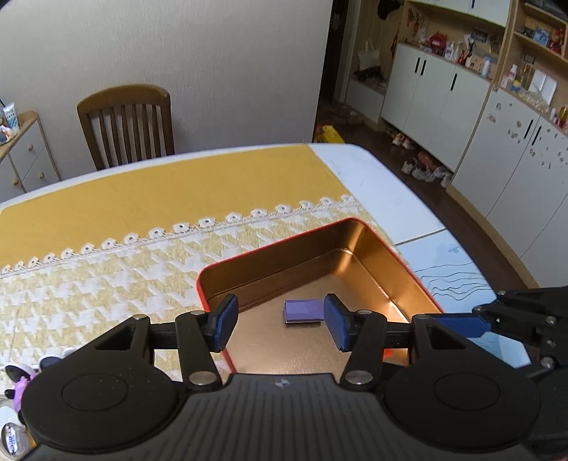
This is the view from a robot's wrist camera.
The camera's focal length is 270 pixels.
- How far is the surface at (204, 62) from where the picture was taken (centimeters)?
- 87 cm or so.
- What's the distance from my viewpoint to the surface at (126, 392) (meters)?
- About 0.05 m.
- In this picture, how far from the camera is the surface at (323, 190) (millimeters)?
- The depth is 413 mm.
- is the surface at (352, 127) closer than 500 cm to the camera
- Yes.
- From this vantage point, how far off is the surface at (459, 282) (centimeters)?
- It's 31 cm away.
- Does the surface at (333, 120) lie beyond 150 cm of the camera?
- Yes.
